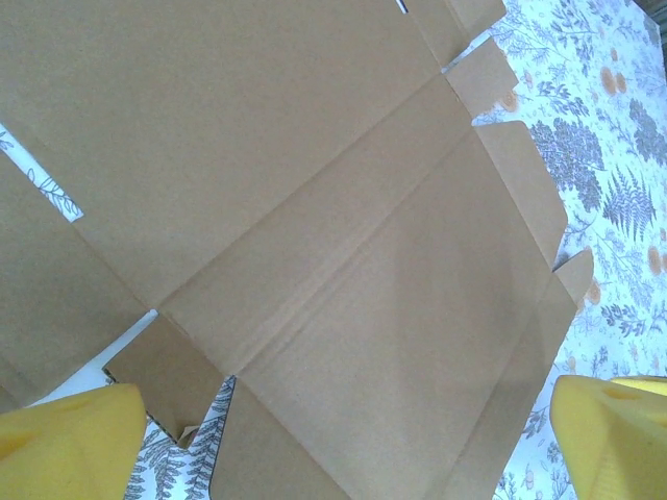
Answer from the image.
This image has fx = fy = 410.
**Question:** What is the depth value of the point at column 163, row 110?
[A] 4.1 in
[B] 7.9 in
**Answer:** B

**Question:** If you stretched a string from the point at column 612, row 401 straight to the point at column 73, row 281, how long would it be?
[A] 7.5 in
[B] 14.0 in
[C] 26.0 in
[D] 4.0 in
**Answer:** A

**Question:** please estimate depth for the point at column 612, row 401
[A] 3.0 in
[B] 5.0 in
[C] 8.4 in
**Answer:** A

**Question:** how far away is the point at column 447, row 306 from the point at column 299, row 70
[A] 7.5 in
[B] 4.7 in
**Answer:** A

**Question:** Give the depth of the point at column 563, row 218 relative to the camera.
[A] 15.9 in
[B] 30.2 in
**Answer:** A

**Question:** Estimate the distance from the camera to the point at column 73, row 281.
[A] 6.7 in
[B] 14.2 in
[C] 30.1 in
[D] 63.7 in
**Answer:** A

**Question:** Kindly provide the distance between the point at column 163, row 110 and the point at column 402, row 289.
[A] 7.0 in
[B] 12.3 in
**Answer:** A

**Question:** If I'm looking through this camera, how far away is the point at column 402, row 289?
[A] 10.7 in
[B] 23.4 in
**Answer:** A

